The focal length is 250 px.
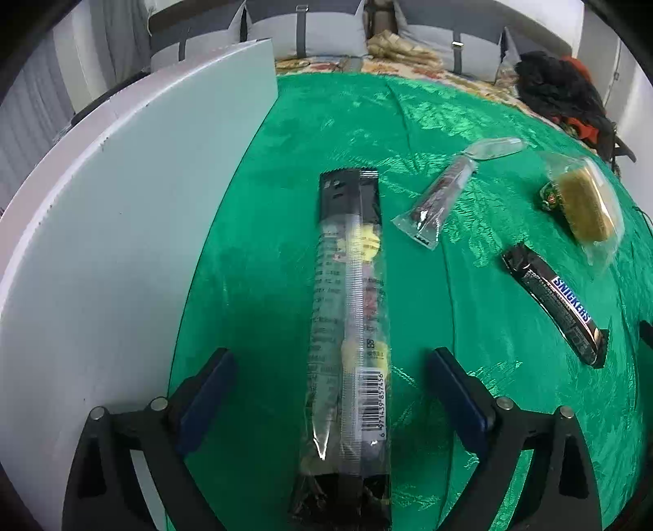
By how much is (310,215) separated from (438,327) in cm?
10.2

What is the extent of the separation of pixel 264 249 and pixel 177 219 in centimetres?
5.5

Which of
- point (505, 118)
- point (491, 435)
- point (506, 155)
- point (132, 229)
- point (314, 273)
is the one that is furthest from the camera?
point (505, 118)

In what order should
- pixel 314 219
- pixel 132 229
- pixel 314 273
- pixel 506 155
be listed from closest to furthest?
pixel 132 229 → pixel 314 273 → pixel 314 219 → pixel 506 155

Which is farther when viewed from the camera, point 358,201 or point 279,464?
point 358,201

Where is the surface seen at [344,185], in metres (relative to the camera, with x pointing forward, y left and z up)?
(0.160, -0.011, 0.064)

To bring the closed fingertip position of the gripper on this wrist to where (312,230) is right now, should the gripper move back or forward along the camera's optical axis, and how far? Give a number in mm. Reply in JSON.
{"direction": "forward", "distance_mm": 21}

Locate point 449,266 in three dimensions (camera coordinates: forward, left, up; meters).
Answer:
(0.135, -0.070, 0.008)

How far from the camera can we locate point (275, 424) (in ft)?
0.321

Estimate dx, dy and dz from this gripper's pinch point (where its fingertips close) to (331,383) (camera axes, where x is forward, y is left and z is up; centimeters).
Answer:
(-3.8, -0.1, -0.5)

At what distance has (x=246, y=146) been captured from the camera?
7.98 inches

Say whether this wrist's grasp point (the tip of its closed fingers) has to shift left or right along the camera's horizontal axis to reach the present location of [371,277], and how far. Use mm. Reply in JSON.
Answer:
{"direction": "right", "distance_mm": 21}

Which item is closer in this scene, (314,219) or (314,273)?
(314,273)

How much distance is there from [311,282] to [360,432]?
0.079 meters

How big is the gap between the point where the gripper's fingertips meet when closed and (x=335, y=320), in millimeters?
29

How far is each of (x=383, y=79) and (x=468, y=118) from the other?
0.175 meters

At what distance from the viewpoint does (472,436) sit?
0.205 feet

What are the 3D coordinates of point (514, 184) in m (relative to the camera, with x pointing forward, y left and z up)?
(0.182, -0.179, 0.093)

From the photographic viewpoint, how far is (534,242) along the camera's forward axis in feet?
0.478

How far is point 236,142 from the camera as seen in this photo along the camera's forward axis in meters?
0.179

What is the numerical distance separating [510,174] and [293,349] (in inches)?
10.11

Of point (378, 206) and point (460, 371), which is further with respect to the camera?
point (378, 206)

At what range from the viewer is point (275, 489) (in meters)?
0.082

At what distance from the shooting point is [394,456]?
3.48 inches

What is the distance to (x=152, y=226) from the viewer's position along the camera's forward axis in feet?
0.309

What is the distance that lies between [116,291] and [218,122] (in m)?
0.135

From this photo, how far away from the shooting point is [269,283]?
0.134 meters
